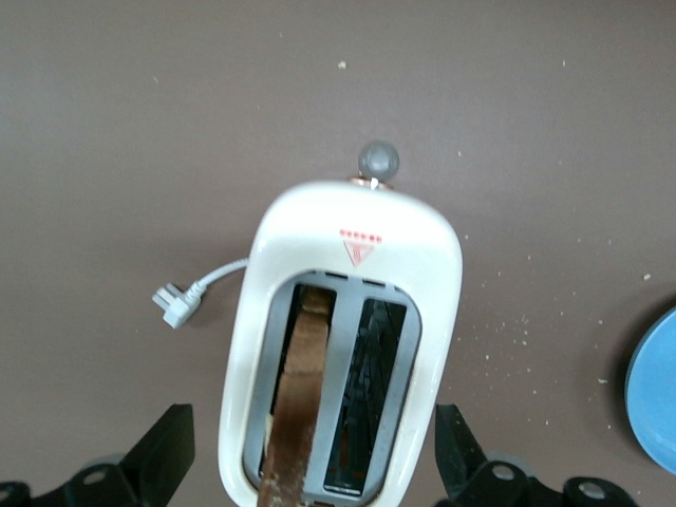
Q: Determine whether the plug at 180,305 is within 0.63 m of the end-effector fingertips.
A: Yep.
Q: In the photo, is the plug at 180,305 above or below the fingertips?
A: Above.
